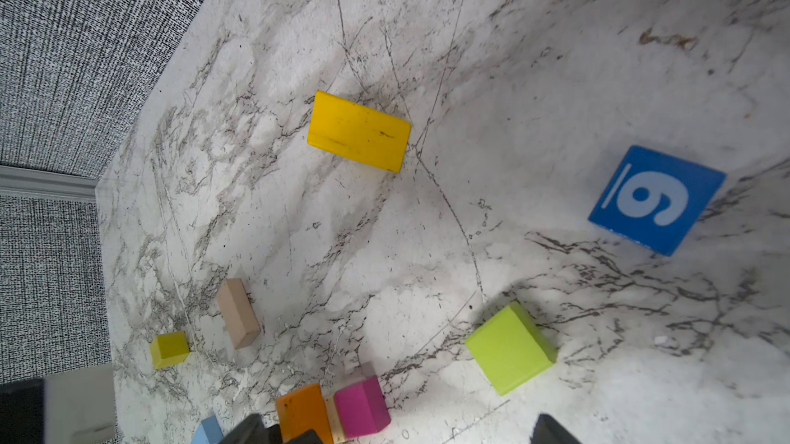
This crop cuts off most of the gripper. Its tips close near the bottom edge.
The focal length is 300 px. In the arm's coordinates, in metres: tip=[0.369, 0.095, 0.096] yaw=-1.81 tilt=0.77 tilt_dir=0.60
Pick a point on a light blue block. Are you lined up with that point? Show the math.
Light blue block: pixel (204, 436)
Where the gripper would land if lowered straight down: (477, 371)
Offset right in the image: about -0.310 m
Offset up in the image: about -0.124 m
Image right, in the arm's axes = (cos(yaw), sin(yaw)) = (cos(-1.81), sin(-1.81)) = (-0.237, -0.972)
Image up, in the arm's axes = (-sin(yaw), cos(yaw)) = (0.972, -0.237)
Move = offset right * image right + offset up * image up = -0.310 * (-0.237, -0.972) + (-0.124) * (0.972, -0.237) = (-0.047, 0.331) m
Goal = tip + move = (0.369, 0.095) + (-0.047, 0.331) = (0.322, 0.426) m
Length of the move = sqrt((-0.047)^2 + 0.331^2) = 0.334 m
Lined up (within 0.02 m)? 0.334 >= 0.02, so no
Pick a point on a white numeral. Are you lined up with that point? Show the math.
White numeral: pixel (657, 199)
Where the gripper would land if lowered straight down: (477, 371)
Offset right in the image: about 0.069 m
Offset up in the image: about 0.072 m
Image right, in the arm's axes = (cos(yaw), sin(yaw)) = (cos(-1.81), sin(-1.81)) = (-0.237, -0.972)
Image up, in the arm's axes = (-sin(yaw), cos(yaw)) = (0.972, -0.237)
Move = offset right * image right + offset up * image up = 0.069 * (-0.237, -0.972) + 0.072 * (0.972, -0.237) = (0.054, -0.084) m
Goal = tip + move = (0.369, 0.095) + (0.054, -0.084) = (0.423, 0.011) m
Length of the move = sqrt(0.054^2 + (-0.084)^2) = 0.100 m
Lined up (within 0.02 m)? 0.100 >= 0.02, so no
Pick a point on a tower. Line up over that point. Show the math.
Tower: pixel (336, 418)
Where the gripper would land if lowered straight down: (477, 371)
Offset right in the image: about -0.101 m
Offset up in the image: about -0.049 m
Image right, in the arm's axes = (cos(yaw), sin(yaw)) = (cos(-1.81), sin(-1.81)) = (-0.237, -0.972)
Image up, in the arm's axes = (-sin(yaw), cos(yaw)) = (0.972, -0.237)
Move = offset right * image right + offset up * image up = -0.101 * (-0.237, -0.972) + (-0.049) * (0.972, -0.237) = (-0.024, 0.110) m
Goal = tip + move = (0.369, 0.095) + (-0.024, 0.110) = (0.345, 0.205) m
Length of the move = sqrt((-0.024)^2 + 0.110^2) = 0.113 m
Already lined up (within 0.02 m)? 0.113 >= 0.02, so no
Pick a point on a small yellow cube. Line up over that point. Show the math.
Small yellow cube: pixel (168, 349)
Where the gripper would land if lowered straight down: (477, 371)
Offset right in the image: about -0.387 m
Offset up in the image: about -0.045 m, after correcting for the viewing angle (in raw pixels, the point is above the landing spot)
Image right, in the arm's axes = (cos(yaw), sin(yaw)) = (cos(-1.81), sin(-1.81)) = (-0.237, -0.972)
Image up, in the arm's axes = (-sin(yaw), cos(yaw)) = (0.972, -0.237)
Move = offset right * image right + offset up * image up = -0.387 * (-0.237, -0.972) + (-0.045) * (0.972, -0.237) = (0.048, 0.387) m
Goal = tip + move = (0.369, 0.095) + (0.048, 0.387) = (0.417, 0.482) m
Length of the move = sqrt(0.048^2 + 0.387^2) = 0.390 m
Already lined up (within 0.02 m)? 0.390 >= 0.02, so no
